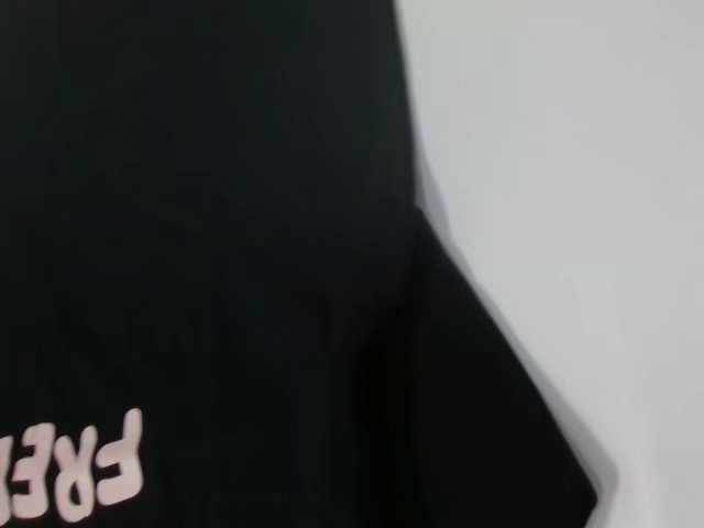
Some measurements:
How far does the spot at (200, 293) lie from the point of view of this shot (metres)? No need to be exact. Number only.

0.37

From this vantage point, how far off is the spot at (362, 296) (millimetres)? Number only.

309

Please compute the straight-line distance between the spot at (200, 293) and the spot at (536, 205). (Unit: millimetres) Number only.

189

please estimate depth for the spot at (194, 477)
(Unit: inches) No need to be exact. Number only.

13

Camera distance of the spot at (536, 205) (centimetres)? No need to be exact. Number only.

28

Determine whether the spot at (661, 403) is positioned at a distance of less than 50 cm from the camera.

Yes.

